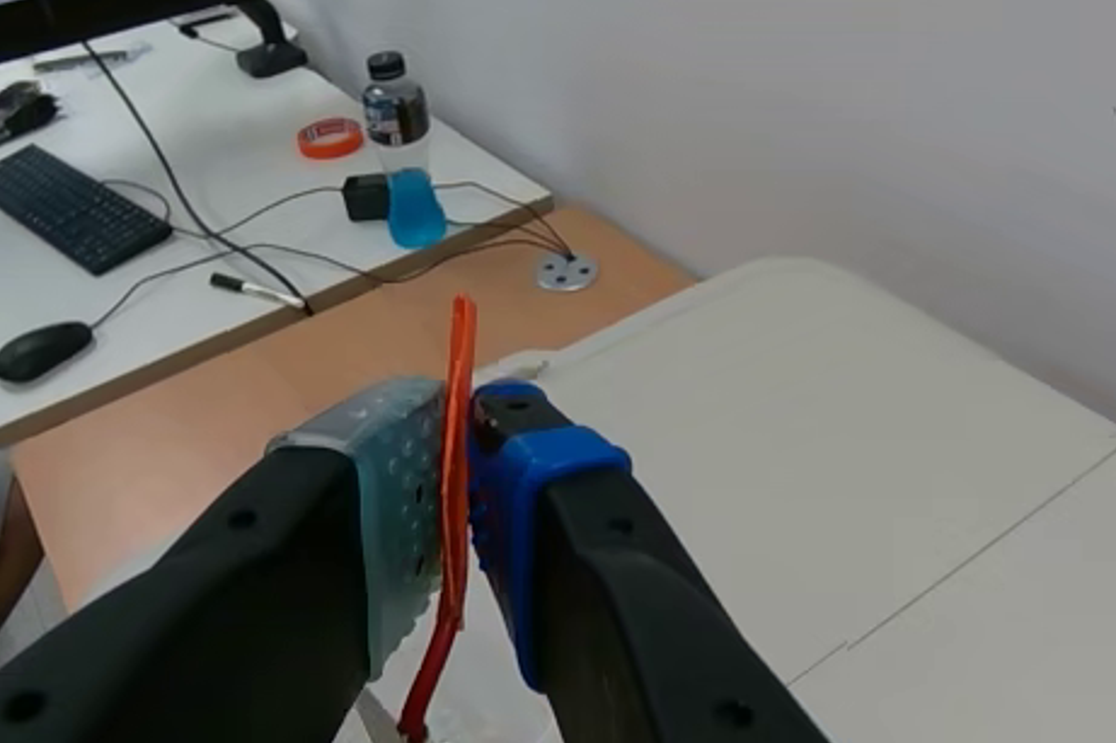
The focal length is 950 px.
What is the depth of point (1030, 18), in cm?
60.3
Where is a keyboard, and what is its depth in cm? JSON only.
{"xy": [66, 206], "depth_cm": 127.1}
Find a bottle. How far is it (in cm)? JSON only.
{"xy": [395, 98], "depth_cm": 101.9}
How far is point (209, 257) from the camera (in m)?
1.160
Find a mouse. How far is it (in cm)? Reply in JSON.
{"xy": [44, 349], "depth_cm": 101.3}
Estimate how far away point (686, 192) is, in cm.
99.7
